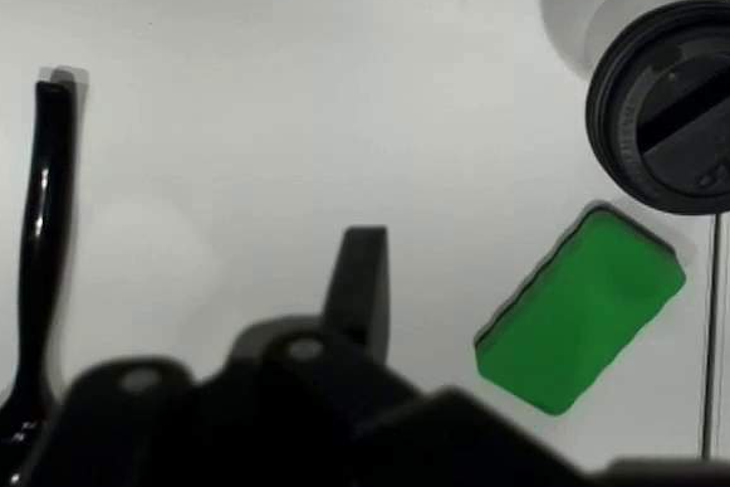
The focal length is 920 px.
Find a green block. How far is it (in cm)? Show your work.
Position in the image: (582, 313)
Opposite edges: (509, 392), (649, 231)
Span in pixels = √((649 - 509)² + (392 - 231)²) = 213 px
Actual span ≈ 10.5 cm
Distance = focal length × actual span / span in pixels = 920 × 10.5 / 213 = 45.4 cm
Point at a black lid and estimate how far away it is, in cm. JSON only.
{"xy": [701, 111], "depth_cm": 31.1}
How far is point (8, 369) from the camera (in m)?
0.439
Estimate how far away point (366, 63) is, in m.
0.403
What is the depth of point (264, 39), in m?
0.395
